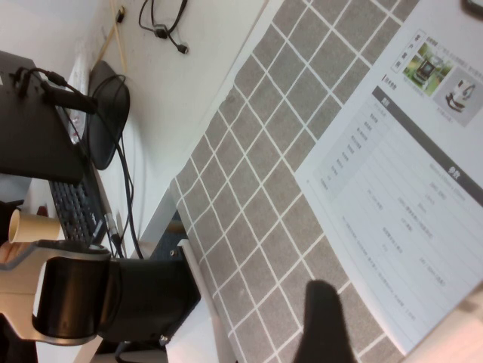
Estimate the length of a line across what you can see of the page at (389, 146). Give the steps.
Actual size: about 22.4 cm
Opposite edges: (389, 43), (389, 336)
Size in the image = 336 - 43 = 293 px
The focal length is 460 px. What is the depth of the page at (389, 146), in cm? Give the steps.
Distance = focal length * actual size / size in the image = 460 * 22.4 / 293 = 35.2 cm
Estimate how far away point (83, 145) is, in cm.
91.0
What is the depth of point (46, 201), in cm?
110.2
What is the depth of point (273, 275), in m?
0.436
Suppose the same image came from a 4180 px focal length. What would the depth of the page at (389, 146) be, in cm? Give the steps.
Distance = focal length * actual size / size in the image = 4180 * 22.4 / 293 = 319.6 cm
